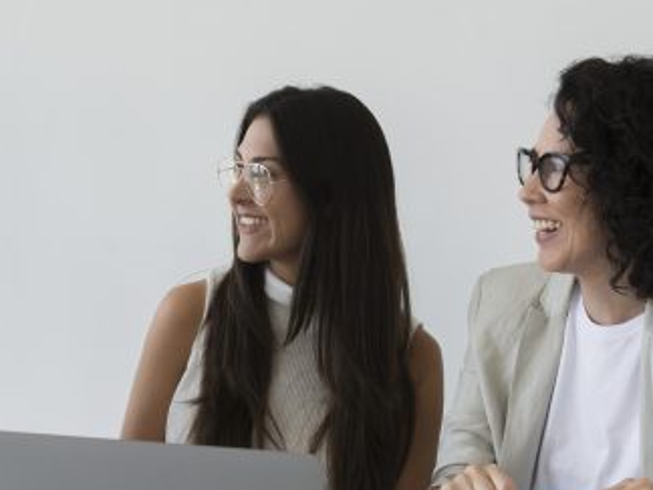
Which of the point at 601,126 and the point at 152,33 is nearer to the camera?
the point at 601,126

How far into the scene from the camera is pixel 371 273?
2303 millimetres

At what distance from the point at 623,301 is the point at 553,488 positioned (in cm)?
29

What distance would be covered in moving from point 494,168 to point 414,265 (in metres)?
0.29

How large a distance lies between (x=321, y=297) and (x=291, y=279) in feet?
0.27

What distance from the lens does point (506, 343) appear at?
2077mm

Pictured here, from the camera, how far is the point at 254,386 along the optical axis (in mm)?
2298

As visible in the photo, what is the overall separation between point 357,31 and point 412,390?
1108 millimetres

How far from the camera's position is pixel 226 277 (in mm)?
2386

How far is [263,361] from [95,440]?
0.98m

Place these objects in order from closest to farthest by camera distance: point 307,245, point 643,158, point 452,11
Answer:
point 643,158, point 307,245, point 452,11

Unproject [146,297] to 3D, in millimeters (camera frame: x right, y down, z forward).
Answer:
(-434, 126, 3294)

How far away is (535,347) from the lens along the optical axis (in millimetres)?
2060

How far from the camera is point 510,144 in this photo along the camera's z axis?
3.11 m

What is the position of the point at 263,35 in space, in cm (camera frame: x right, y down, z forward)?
(-15, -49, 319)

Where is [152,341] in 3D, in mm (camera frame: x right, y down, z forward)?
(-302, 168, 2370)

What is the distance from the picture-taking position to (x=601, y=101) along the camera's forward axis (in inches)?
78.3

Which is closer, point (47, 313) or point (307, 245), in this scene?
point (307, 245)

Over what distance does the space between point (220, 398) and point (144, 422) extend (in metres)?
0.16

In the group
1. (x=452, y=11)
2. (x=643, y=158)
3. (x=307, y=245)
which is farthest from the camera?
(x=452, y=11)

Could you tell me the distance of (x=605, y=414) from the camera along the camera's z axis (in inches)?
79.0

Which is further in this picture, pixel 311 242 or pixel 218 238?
pixel 218 238

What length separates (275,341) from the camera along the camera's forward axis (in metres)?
2.34
